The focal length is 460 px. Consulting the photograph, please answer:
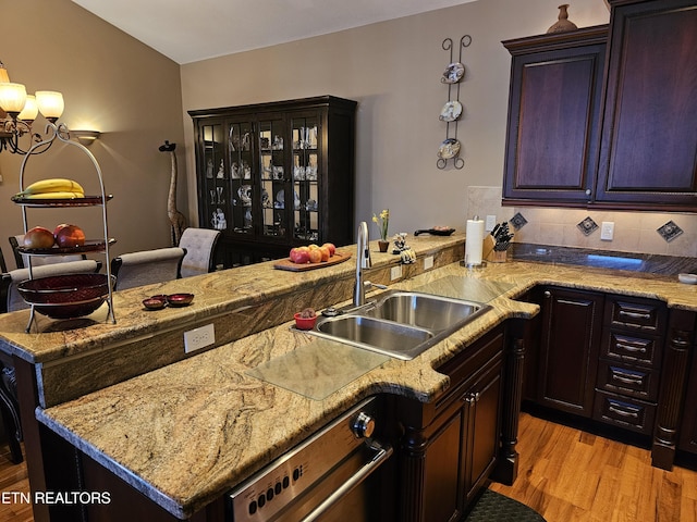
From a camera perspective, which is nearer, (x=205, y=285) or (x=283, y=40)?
(x=205, y=285)

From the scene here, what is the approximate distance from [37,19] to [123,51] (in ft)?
2.64

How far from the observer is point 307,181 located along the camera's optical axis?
404 cm

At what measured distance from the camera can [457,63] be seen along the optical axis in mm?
3486

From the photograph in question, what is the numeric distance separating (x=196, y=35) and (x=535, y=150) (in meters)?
3.61

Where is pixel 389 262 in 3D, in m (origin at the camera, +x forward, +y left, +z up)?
(2.52, -0.22, -0.01)

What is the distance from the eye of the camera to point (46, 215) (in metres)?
4.42

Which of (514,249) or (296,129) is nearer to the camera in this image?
(514,249)

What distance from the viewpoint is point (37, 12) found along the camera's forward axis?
4203 mm

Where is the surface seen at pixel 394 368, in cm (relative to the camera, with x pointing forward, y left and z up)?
(147, -15, -34)

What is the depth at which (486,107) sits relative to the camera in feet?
11.2

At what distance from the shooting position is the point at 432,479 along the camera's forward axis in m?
1.61

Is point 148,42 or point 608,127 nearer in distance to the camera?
point 608,127

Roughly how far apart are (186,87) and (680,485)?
18.5ft

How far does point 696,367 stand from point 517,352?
0.95 meters

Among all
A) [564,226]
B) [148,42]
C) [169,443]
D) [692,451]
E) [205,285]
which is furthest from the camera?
[148,42]

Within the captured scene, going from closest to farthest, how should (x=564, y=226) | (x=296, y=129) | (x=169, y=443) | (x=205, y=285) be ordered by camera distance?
1. (x=169, y=443)
2. (x=205, y=285)
3. (x=564, y=226)
4. (x=296, y=129)

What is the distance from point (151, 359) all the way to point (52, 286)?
38 centimetres

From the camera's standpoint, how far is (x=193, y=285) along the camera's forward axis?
6.02 feet

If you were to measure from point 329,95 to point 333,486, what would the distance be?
139 inches

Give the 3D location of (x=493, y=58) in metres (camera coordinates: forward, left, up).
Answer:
(3.34, -1.05, 1.47)

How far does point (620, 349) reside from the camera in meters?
2.54

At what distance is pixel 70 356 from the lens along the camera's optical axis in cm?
122
